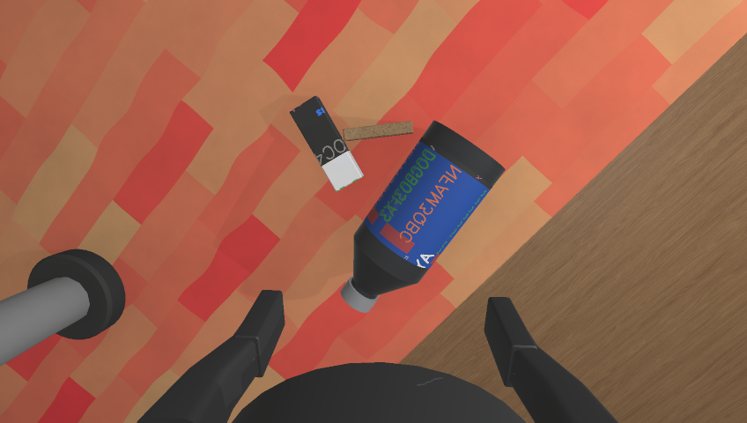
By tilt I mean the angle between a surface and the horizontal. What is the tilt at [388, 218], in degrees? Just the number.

37

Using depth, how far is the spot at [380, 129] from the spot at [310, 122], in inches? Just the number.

2.5

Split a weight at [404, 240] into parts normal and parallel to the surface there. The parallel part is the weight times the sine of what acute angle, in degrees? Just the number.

2

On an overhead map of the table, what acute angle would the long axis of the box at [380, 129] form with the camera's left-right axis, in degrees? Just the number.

6

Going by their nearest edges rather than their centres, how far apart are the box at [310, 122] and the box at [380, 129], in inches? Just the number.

0.2

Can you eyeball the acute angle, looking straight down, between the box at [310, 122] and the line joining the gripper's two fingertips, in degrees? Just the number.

59

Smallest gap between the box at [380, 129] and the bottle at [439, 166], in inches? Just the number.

0.3

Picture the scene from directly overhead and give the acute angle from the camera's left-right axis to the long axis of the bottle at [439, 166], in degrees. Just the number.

56

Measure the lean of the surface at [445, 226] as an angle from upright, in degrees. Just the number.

58

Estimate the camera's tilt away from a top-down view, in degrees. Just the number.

12

